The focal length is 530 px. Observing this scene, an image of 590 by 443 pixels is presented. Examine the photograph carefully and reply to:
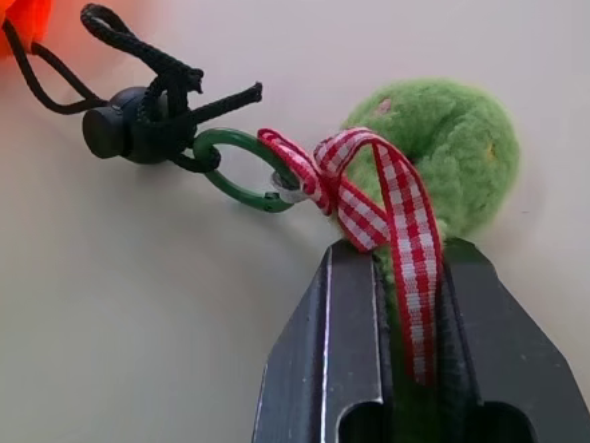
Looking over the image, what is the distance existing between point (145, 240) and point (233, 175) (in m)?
0.02

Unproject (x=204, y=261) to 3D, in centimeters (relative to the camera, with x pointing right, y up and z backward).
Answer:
(-1.7, -0.8, -10.5)

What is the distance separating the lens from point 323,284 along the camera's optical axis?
0.07 meters

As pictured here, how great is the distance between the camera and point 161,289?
0.334 feet

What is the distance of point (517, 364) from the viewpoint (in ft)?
0.19

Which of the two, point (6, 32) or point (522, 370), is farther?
point (6, 32)

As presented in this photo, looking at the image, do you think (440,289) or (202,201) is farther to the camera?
(202,201)

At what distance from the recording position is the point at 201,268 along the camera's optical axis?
104 millimetres

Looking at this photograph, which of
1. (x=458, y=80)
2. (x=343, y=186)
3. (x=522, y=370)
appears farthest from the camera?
(x=458, y=80)

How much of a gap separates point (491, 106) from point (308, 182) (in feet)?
0.12

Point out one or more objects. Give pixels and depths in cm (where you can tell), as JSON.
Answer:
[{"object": "red-and-white checked ribbon", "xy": [416, 249], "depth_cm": 7.4}, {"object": "fuzzy green tassel", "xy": [448, 150], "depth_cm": 9.2}, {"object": "black cord stopper", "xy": [127, 129]}, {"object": "thin dark cord", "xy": [64, 72]}, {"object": "small green ring", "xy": [242, 178]}]

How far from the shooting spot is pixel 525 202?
107mm

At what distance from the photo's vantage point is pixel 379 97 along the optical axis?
10.1 centimetres

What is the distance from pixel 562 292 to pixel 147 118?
0.09 meters

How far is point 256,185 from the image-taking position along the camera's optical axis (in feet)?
0.37

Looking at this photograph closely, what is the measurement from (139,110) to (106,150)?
10mm

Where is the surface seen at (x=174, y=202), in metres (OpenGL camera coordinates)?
(-0.025, 0.004, -0.112)

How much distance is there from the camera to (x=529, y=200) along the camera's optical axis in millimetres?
107
